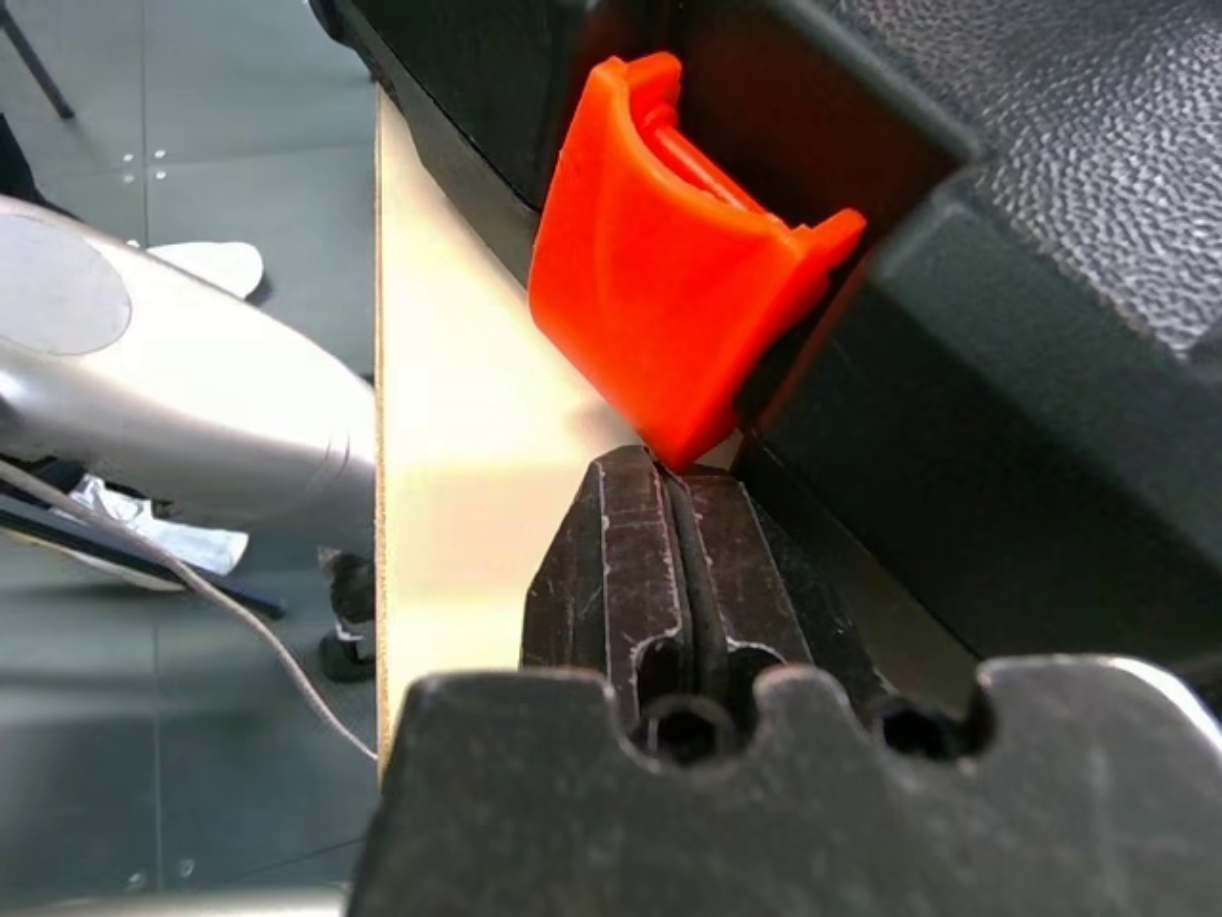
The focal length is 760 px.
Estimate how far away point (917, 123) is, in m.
0.063
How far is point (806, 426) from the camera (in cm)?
7.2
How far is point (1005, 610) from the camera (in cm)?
6.7
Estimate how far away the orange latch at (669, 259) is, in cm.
8.2
